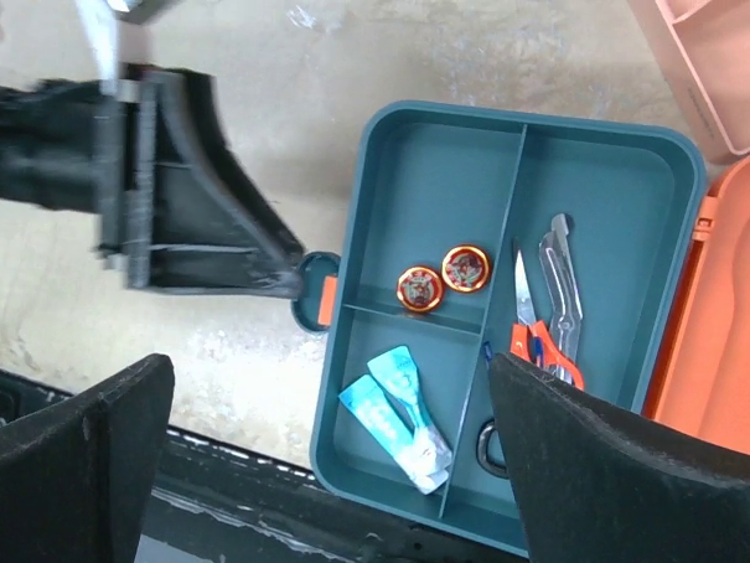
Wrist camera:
**Before I do anything, I need to know how wide the round tin at pixel x=419, y=288 is.**
Around 25 millimeters.

**Tell me the distance between the camera and the round tin at pixel x=419, y=288.**
Around 292 millimeters.

